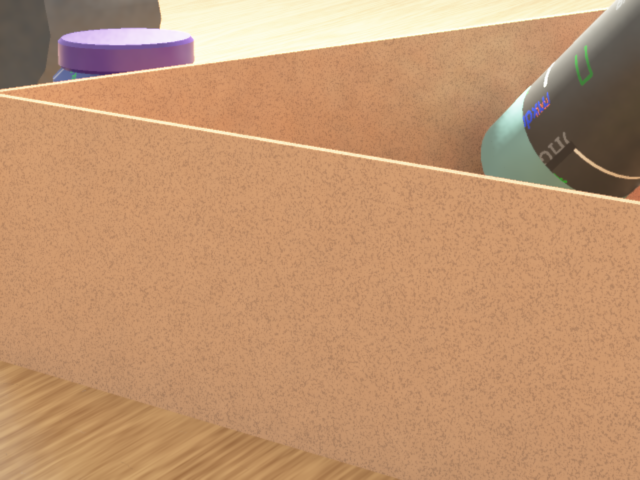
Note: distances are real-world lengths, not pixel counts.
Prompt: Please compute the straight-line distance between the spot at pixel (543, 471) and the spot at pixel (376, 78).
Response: 412 millimeters

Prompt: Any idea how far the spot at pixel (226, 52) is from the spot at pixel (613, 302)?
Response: 1293 millimeters

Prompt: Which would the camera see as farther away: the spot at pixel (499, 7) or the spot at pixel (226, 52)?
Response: the spot at pixel (499, 7)

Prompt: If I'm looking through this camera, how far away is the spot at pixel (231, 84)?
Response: 1133 millimeters

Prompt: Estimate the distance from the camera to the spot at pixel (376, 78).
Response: 1204 millimeters

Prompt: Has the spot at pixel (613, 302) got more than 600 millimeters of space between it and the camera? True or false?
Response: true

